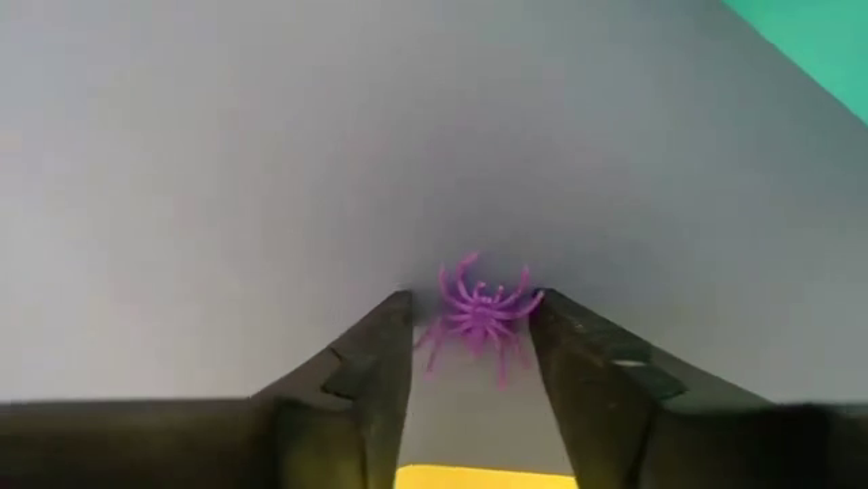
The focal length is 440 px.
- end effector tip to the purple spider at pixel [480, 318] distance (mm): 14
